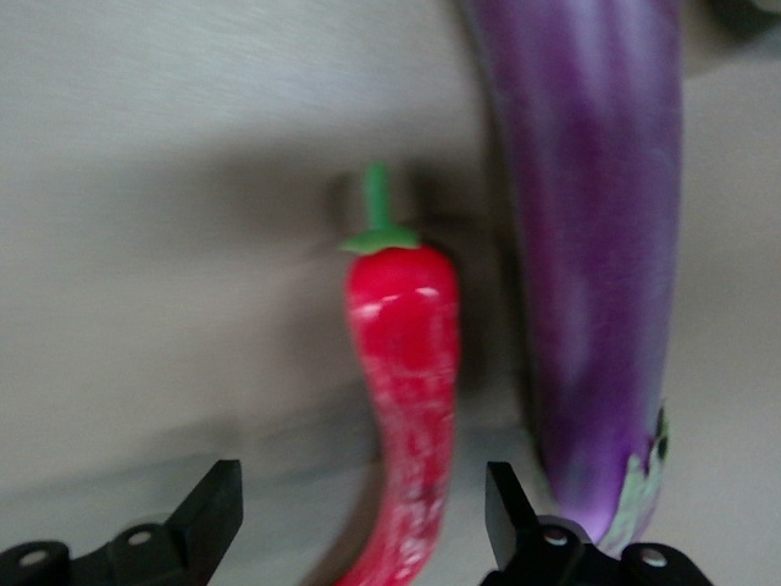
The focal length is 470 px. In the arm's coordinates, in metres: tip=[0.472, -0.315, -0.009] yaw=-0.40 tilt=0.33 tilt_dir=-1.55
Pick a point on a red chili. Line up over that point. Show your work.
Red chili: pixel (403, 283)
Going straight down, the gripper lands at: (364, 477)
Offset right in the picture ≈ 0.012 m
Offset up in the picture ≈ 0.078 m
Picture right, in the arm's axes = (cos(yaw), sin(yaw)) = (cos(-0.40), sin(-0.40)) = (0.921, -0.389)
Picture up, in the arm's axes = (-sin(yaw), cos(yaw)) = (0.389, 0.921)
Move = offset right × picture right + offset up × picture up = 0.012 × (0.921, -0.389) + 0.078 × (0.389, 0.921) = (0.041, 0.067) m
Goal = tip + move = (0.472, -0.315) + (0.041, 0.067) = (0.513, -0.248) m
Distance to move = √(0.041² + 0.067²) = 0.079 m
Lined up already (within 0.02 m)? 0.079 ≥ 0.02, so no
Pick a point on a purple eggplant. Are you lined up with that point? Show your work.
Purple eggplant: pixel (583, 72)
Going straight down, the gripper lands at: (364, 477)
Offset right in the picture ≈ 0.048 m
Offset up in the picture ≈ 0.125 m
Picture right, in the arm's axes = (cos(yaw), sin(yaw)) = (cos(-0.40), sin(-0.40)) = (0.921, -0.389)
Picture up, in the arm's axes = (-sin(yaw), cos(yaw)) = (0.389, 0.921)
Move = offset right × picture right + offset up × picture up = 0.048 × (0.921, -0.389) + 0.125 × (0.389, 0.921) = (0.093, 0.096) m
Goal = tip + move = (0.472, -0.315) + (0.093, 0.096) = (0.565, -0.219) m
Distance to move = √(0.093² + 0.096²) = 0.134 m
Lined up (within 0.02 m)? 0.134 ≥ 0.02, so no
